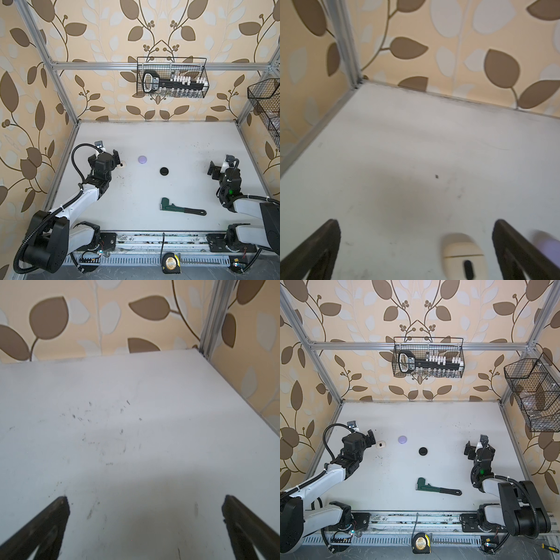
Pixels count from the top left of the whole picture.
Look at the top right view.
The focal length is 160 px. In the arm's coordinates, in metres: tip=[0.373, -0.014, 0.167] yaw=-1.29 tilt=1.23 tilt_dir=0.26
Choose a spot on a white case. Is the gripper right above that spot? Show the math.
White case: pixel (462, 257)
Spot straight below the gripper: (408, 268)
Gap right in the image ~ 0.068 m
Gap up in the image ~ 0.008 m
Image right, in the arm's axes = (cos(yaw), sin(yaw)) = (cos(-1.29), sin(-1.29)) = (0.277, -0.961)
Image up, in the arm's axes = (-sin(yaw), cos(yaw)) = (0.961, 0.277)
Move = gap right * image right + gap up * image up = 0.068 * (0.277, -0.961) + 0.008 * (0.961, 0.277) = (0.027, -0.063) m
Goal = tip + move = (0.373, -0.014) + (0.027, -0.063) = (0.400, -0.077) m
Distance to move = sqrt(0.027**2 + (-0.063)**2) = 0.069 m
Lined up (within 0.02 m)? 0.069 >= 0.02, so no
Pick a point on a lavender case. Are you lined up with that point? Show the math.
Lavender case: pixel (554, 254)
Spot straight below the gripper: (408, 268)
Gap right in the image ~ 0.194 m
Gap up in the image ~ 0.012 m
Image right, in the arm's axes = (cos(yaw), sin(yaw)) = (cos(-1.29), sin(-1.29)) = (0.277, -0.961)
Image up, in the arm's axes = (-sin(yaw), cos(yaw)) = (0.961, 0.277)
Move = gap right * image right + gap up * image up = 0.194 * (0.277, -0.961) + 0.012 * (0.961, 0.277) = (0.065, -0.183) m
Goal = tip + move = (0.373, -0.014) + (0.065, -0.183) = (0.438, -0.197) m
Distance to move = sqrt(0.065**2 + (-0.183)**2) = 0.194 m
Lined up (within 0.02 m)? 0.194 >= 0.02, so no
